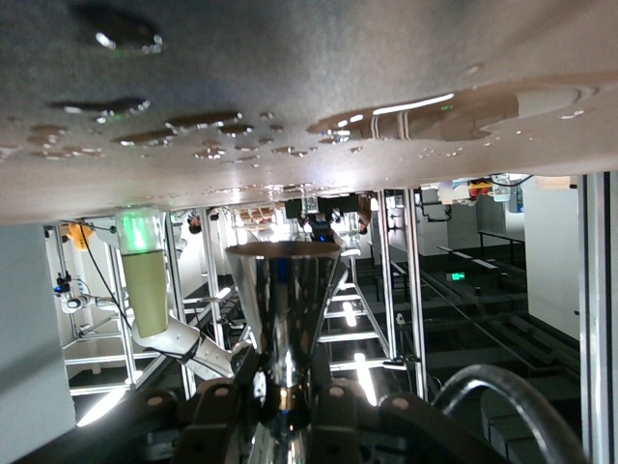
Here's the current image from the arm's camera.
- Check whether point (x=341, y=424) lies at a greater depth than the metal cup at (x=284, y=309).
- no
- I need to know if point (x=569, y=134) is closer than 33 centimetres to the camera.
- yes
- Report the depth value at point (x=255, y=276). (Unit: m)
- Point (x=255, y=276) is at a depth of 0.123 metres.
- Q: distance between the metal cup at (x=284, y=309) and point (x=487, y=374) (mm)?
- The Euclidean distance from the metal cup at (x=284, y=309) to point (x=487, y=374) measures 71 millimetres.
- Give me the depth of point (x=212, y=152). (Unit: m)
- Point (x=212, y=152) sits 0.136 metres from the camera.
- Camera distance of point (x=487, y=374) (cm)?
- The depth of point (x=487, y=374) is 12.3 centimetres.
